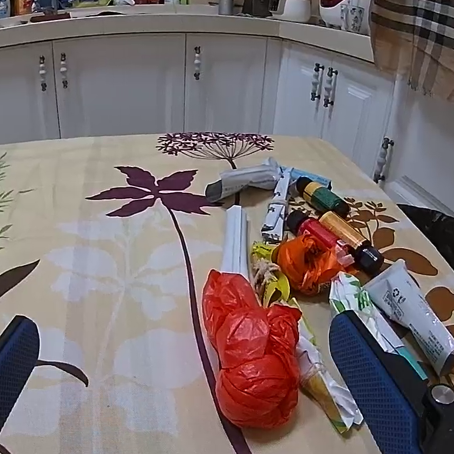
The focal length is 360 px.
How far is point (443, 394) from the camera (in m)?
0.06
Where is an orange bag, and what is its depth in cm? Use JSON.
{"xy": [307, 263], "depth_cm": 24.4}
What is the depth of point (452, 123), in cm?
54.7
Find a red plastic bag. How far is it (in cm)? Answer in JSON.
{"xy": [254, 340], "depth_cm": 17.0}
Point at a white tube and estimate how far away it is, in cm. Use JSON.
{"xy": [395, 292], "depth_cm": 22.1}
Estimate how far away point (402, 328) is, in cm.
22.0
